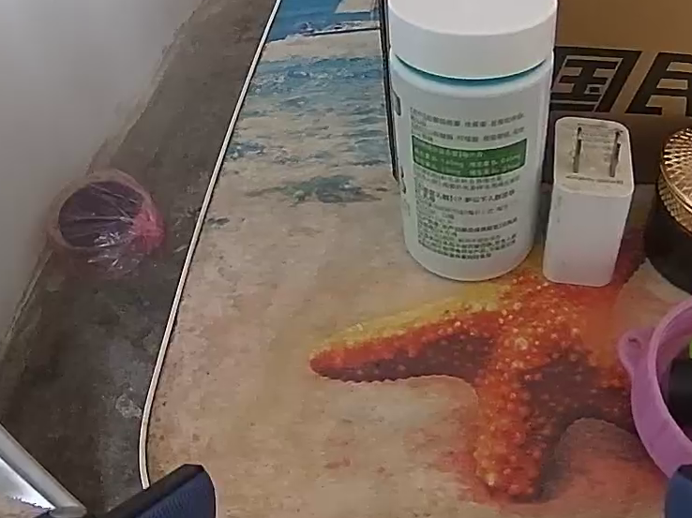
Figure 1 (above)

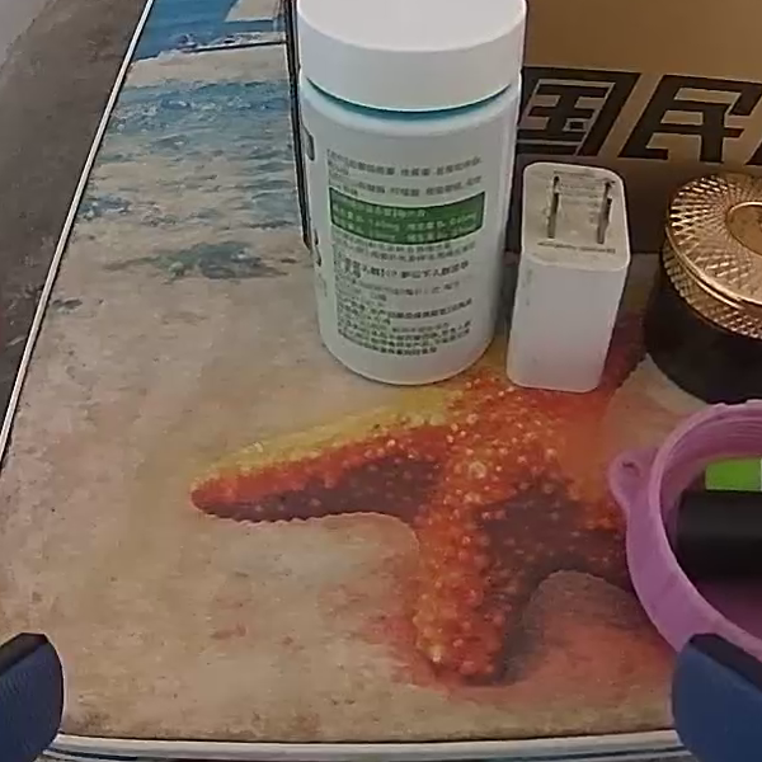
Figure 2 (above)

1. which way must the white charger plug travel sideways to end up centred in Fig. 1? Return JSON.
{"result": "left"}
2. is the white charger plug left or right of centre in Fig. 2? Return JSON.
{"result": "right"}
